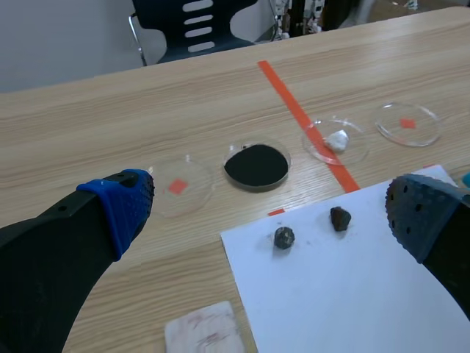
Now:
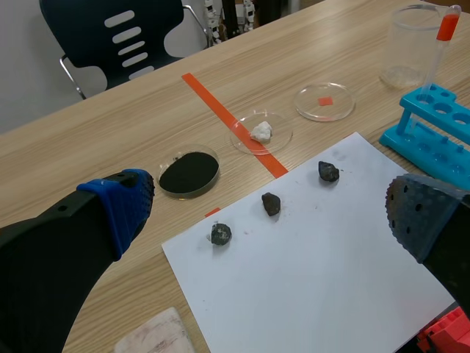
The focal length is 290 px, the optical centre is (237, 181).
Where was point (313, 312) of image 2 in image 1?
[371, 343]
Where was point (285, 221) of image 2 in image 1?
[351, 239]
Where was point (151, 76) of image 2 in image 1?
[224, 55]
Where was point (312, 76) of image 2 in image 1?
[396, 93]
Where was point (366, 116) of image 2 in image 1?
[450, 149]
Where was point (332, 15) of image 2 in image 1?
[424, 32]
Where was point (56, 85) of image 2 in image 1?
[119, 41]
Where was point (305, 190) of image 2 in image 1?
[375, 213]
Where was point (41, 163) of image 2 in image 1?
[107, 119]
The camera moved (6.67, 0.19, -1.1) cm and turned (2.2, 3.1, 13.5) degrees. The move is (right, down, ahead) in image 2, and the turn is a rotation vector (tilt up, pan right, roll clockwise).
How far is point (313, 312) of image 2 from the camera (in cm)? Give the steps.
In image 1: (371, 343)
Lens distortion: small
Without the rotation = (371, 343) rotated by (-2.2, -3.1, -13.5) degrees = (390, 319)
Disparity in x = 390 - 313 = 77 px
Pixels from centre = 390 - 237 = 153 px
Depth = (focal length × move right - pixels from centre × move ahead) / disparity = (290 × 6.67 - 153 × (-1.1)) / 77 = (1934.3 - (-168.3)) / 77 = 2102.6 / 77 = 27.3 cm
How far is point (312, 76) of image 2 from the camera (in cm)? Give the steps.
In image 1: (396, 93)
Lens distortion: small
Without the rotation = (396, 93) rotated by (-2.2, -3.1, -13.5) degrees = (352, 76)
Disparity in x = 352 - 312 = 40 px
Pixels from centre = 352 - 237 = 115 px
Depth = (focal length × move right - pixels from centre × move ahead) / disparity = (290 × 6.67 - 115 × (-1.1)) / 40 = (1934.3 - (-126.5)) / 40 = 2060.8 / 40 = 51.5 cm
